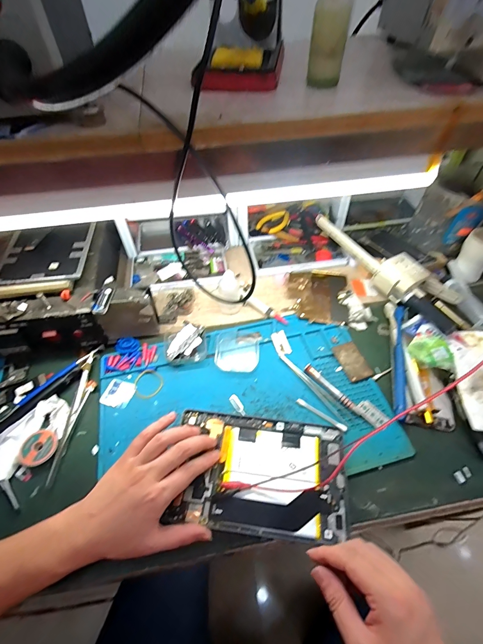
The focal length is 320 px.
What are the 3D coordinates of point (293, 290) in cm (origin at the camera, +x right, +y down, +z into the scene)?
(9.2, -5.6, 55.7)

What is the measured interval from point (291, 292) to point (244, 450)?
11.06 inches

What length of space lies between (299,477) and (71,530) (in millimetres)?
240

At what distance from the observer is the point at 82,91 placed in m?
0.168

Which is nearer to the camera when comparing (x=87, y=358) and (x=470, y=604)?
(x=87, y=358)

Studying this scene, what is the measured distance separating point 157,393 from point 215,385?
82mm

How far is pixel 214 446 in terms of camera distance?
388mm

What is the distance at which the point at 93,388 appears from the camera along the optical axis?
0.455 m

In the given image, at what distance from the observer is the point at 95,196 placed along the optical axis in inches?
12.96

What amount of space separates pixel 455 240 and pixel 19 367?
749mm

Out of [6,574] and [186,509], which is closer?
[6,574]

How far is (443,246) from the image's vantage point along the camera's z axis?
57.8 cm

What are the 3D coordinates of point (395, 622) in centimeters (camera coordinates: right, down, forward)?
(11.8, 23.1, 24.4)

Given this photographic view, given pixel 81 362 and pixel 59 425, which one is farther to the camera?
pixel 81 362

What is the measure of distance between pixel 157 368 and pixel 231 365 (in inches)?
4.33

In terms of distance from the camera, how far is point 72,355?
48.7cm

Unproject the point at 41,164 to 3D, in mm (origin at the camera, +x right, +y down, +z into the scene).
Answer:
(-183, -144, 290)

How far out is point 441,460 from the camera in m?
0.386

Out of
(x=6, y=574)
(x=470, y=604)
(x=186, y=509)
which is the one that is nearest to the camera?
(x=6, y=574)

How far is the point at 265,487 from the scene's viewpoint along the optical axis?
14.30 inches

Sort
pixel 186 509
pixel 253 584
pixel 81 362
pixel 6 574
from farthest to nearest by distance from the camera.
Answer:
pixel 253 584 > pixel 81 362 > pixel 186 509 > pixel 6 574

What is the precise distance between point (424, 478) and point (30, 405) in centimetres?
50.7

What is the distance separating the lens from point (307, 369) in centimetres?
45.4
